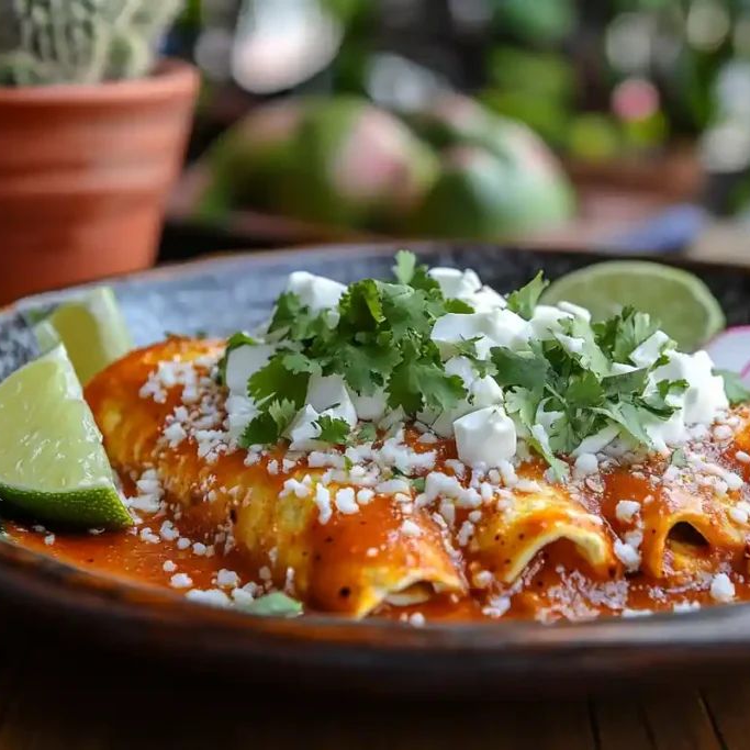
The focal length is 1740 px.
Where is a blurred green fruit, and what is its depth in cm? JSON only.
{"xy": [496, 188], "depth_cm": 66.8}
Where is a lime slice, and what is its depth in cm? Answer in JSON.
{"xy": [645, 297], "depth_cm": 47.6}
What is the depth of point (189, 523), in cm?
38.0
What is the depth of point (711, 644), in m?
0.295
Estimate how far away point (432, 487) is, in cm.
36.3
